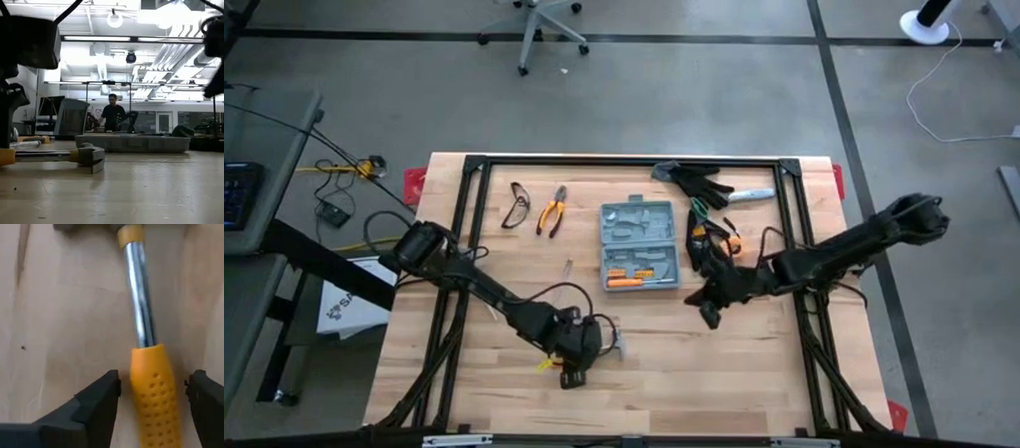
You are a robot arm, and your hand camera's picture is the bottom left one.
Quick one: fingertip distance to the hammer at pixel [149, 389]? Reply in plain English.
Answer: The hammer at pixel [149, 389] is located 0.5 in from the end effector's fingertips.
